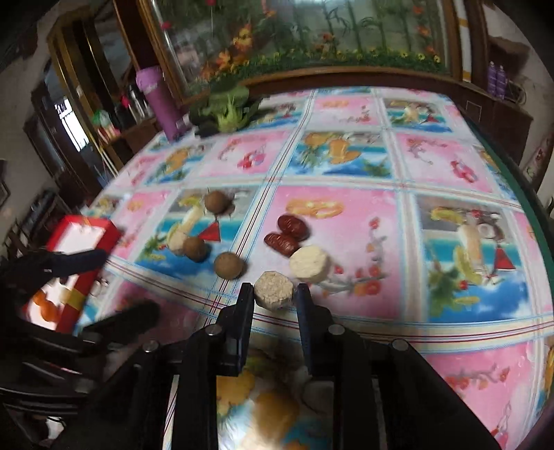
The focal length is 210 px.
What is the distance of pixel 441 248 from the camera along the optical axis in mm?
130

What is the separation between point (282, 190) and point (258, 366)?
0.16 m

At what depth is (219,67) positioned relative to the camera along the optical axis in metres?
0.96

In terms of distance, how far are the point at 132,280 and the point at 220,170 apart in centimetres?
18.2

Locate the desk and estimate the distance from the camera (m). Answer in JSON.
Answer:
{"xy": [450, 165], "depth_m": 0.183}

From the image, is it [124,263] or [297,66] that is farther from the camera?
[297,66]

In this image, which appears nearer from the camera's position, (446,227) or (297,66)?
(446,227)

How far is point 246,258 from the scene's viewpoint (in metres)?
0.17

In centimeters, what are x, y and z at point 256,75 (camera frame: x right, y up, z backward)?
(-10.4, 91.0, -97.8)

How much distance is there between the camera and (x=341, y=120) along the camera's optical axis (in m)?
0.30

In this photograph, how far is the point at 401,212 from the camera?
0.16m

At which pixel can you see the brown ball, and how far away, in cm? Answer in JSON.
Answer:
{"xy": [229, 265], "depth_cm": 15.4}

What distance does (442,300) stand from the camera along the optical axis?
0.351 ft

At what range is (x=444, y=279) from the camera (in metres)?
0.12

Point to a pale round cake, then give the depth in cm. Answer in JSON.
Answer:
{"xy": [273, 294], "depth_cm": 10.9}

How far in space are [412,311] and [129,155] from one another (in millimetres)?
2347

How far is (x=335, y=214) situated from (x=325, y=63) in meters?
1.14

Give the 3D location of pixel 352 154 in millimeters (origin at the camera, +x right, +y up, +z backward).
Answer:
(94, 95, -233)

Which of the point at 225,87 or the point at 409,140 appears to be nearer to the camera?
the point at 409,140

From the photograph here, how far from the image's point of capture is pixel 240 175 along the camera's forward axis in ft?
0.84
